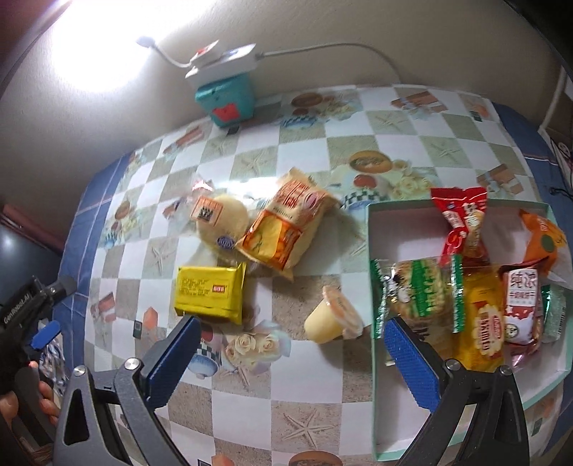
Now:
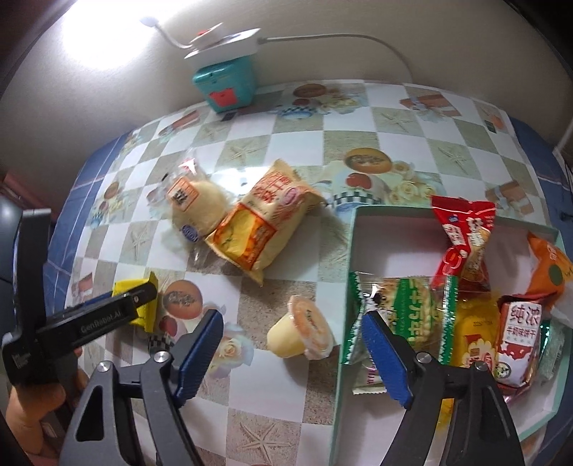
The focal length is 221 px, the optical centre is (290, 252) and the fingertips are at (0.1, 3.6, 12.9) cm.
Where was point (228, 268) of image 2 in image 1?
[258, 271]
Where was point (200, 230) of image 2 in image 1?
[234, 238]
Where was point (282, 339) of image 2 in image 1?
[319, 325]
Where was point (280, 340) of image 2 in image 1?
[318, 326]
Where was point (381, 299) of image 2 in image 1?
[400, 279]
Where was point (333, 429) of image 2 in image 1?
[373, 406]
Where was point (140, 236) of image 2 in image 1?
[162, 251]
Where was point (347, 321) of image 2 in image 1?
[373, 302]
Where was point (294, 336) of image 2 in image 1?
[331, 320]
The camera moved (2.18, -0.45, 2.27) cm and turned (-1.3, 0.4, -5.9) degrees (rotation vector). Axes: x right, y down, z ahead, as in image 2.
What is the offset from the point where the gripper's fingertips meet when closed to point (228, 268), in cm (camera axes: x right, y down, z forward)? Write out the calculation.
Match in image 1: (258, 271)
Lens distortion: small
Corrected for the turn = (258, 271) rotated by (1.3, -0.4, 5.9) degrees = (255, 263)
Disparity in x = 255 - 228 = 27 px
Pixels from centre = 255 - 290 = -35 px
Depth = (focal length * move right - pixels from centre * move ahead) / disparity = (221 * 2.18 - (-35) * 2.27) / 27 = (481.78 - (-79.45)) / 27 = 561.23 / 27 = 20.8 cm
Right of the camera: about -6.0 cm
Down from the camera: about 1.5 cm
Offset = (right, down, depth) - fingertips = (-6.0, 1.5, 20.8) - (0.1, 3.6, 12.9) = (-6.1, -2.1, 7.9) cm
Between the fingers? no
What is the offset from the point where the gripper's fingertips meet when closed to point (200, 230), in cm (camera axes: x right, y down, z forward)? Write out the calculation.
Match in image 1: (234, 238)
Lens distortion: too large to triangulate
Depth by eye: about 19.6 cm
Right of the camera: about -8.5 cm
Down from the camera: about -2.1 cm
Offset = (right, down, depth) - fingertips = (-8.5, -2.1, 19.6) - (0.1, 3.6, 12.9) = (-8.6, -5.7, 6.7) cm
Between the fingers? no
